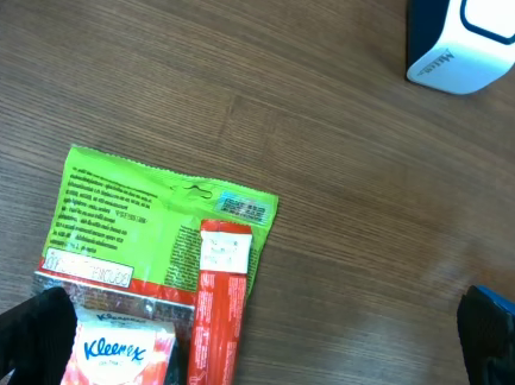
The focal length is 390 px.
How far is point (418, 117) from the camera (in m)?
0.366
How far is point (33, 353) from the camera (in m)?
0.080
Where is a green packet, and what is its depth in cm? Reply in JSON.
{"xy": [123, 241], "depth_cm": 22.8}
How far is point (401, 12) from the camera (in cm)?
38.3
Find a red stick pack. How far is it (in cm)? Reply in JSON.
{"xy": [226, 237], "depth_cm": 24.6}
